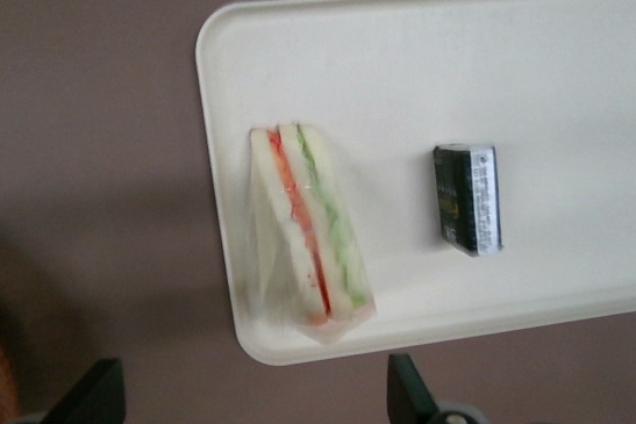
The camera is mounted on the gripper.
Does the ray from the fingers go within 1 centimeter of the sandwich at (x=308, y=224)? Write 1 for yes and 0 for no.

0

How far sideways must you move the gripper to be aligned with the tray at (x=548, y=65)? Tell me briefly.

19.4 centimeters right, more or less.

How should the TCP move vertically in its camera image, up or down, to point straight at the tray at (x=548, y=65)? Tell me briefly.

Direction: up.

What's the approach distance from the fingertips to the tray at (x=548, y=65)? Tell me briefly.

About 21.3 centimeters.

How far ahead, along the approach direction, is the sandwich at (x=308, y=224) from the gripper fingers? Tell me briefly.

It's 13.3 centimeters.

